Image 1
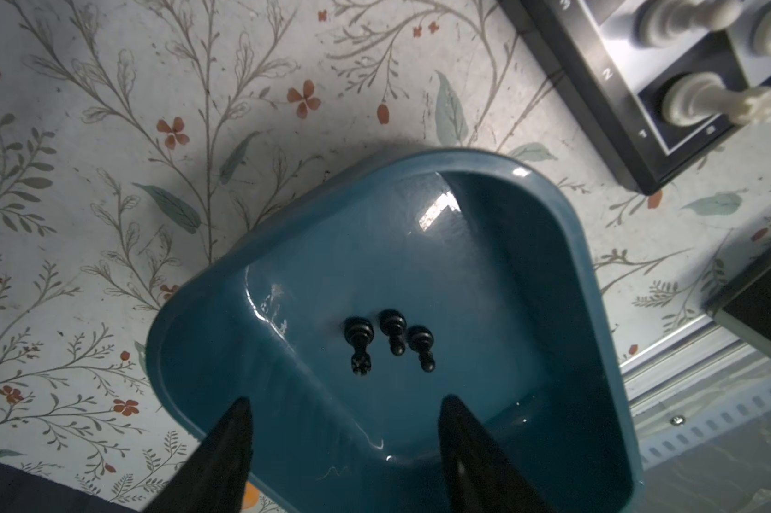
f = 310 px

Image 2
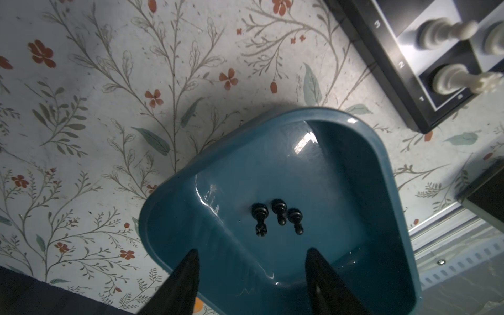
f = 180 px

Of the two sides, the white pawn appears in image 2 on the right.
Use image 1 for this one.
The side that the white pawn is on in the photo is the right.
